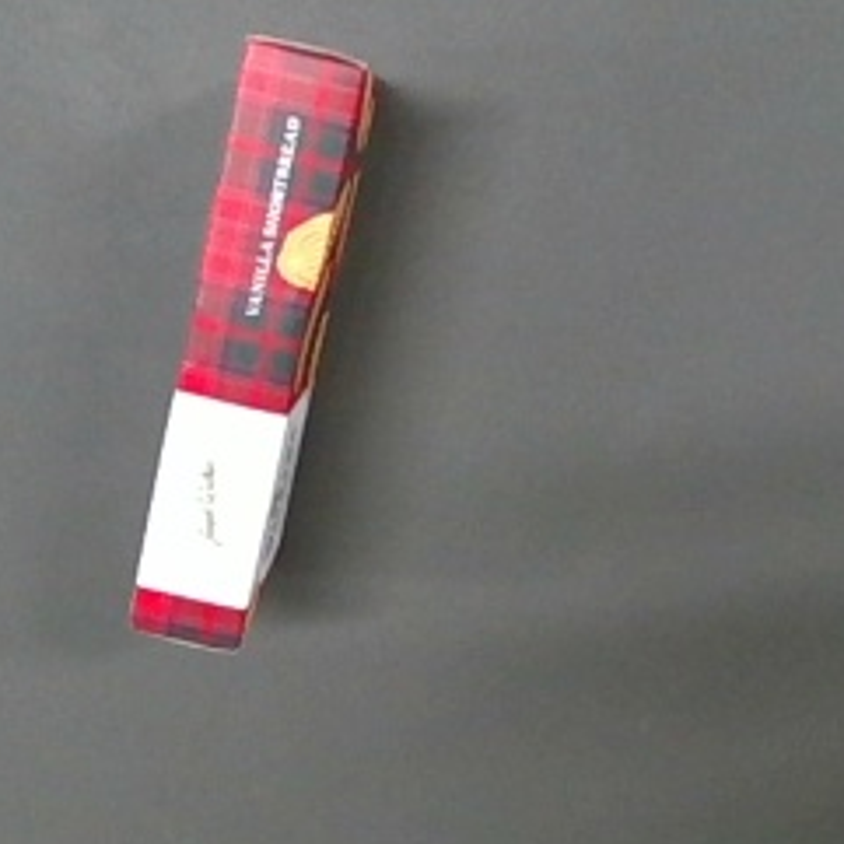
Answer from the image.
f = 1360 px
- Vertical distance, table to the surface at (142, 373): 0.0 centimetres.
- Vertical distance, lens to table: 56.3 centimetres.
